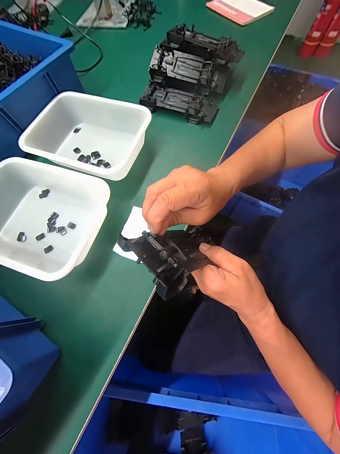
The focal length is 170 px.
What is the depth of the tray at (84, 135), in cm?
37.8
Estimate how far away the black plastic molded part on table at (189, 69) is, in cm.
42.8
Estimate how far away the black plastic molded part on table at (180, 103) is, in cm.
42.8
